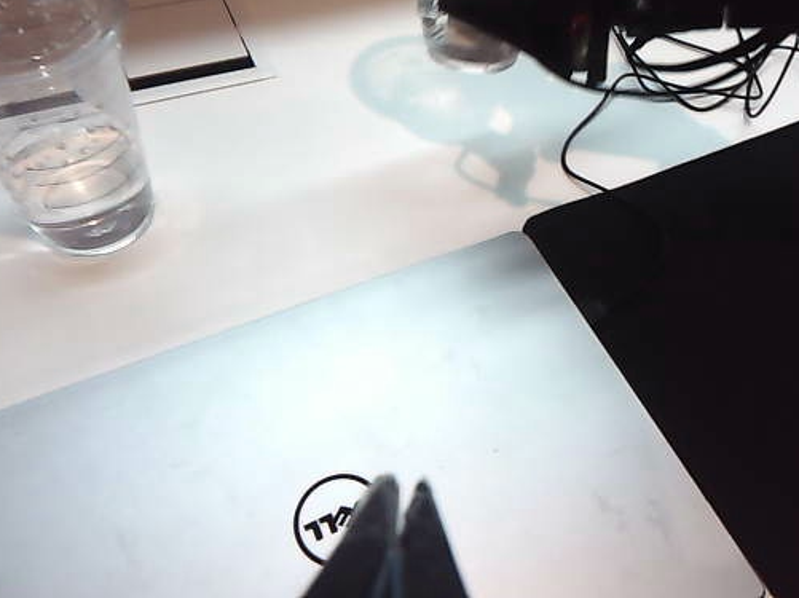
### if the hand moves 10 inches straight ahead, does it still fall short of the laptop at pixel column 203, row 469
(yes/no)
No

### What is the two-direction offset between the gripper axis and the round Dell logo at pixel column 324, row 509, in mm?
Move 61 millimetres to the left and 199 millimetres down.

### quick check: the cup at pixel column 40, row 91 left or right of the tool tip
I'm going with left.

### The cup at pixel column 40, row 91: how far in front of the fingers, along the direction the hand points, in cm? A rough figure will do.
Roughly 24 centimetres.

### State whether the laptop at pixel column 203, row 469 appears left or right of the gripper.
Left, as far as I can tell.

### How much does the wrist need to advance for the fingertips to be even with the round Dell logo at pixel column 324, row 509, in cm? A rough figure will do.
Still 16 centimetres.

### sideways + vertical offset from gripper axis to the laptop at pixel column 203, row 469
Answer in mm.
In the tool frame, pointing the fingers straight at the laptop at pixel column 203, row 469 calls for a shift of 118 millimetres to the left and 187 millimetres down.

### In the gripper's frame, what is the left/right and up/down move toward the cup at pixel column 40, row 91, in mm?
The in-plane displacement from the gripper axis to the cup at pixel column 40, row 91 amounts to 185 millimetres to the left and 28 millimetres down.

